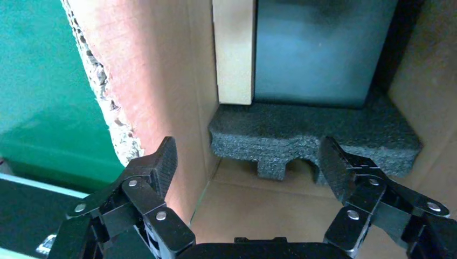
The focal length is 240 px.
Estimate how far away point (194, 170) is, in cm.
28.8
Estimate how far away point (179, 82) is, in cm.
21.8
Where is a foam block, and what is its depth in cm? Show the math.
Location: (312, 137)
Edge pixels: (211, 137), (415, 133)
Apparent span = √((415 − 211)² + (137 − 133)²) = 204 px
Physical span ≈ 25.6 cm
Distance = focal length × physical span ÷ apparent span = 240 × 25.6 ÷ 204 = 30.1 cm
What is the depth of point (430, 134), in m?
0.259
